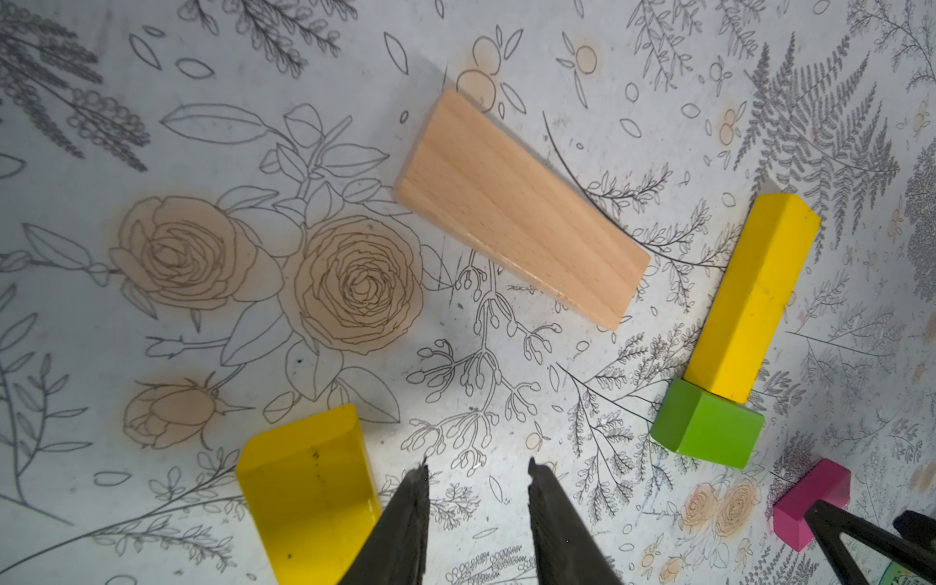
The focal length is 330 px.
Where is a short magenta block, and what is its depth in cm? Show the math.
Location: (827, 482)
Edge pixels: (779, 536), (845, 468)
Span in the image = √((845 - 779)² + (536 - 468)²) = 95 px
Real span ≈ 6.7 cm
Distance = focal length · real span / span in the image = 330 · 6.7 / 95 = 23.3 cm
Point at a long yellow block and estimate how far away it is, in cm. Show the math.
Location: (781, 226)
Edge pixels: (722, 280), (784, 306)
Span in the image = √((784 - 722)² + (306 - 280)²) = 67 px
Real span ≈ 3.1 cm
Distance = focal length · real span / span in the image = 330 · 3.1 / 67 = 15.3 cm
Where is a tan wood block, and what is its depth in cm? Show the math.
Location: (473, 181)
Edge pixels: (496, 261), (553, 173)
Span in the image = √((553 - 496)² + (261 - 173)²) = 105 px
Real span ≈ 3.0 cm
Distance = focal length · real span / span in the image = 330 · 3.0 / 105 = 9.4 cm
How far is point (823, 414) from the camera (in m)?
0.23
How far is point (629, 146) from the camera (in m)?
0.12
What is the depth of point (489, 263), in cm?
11.2
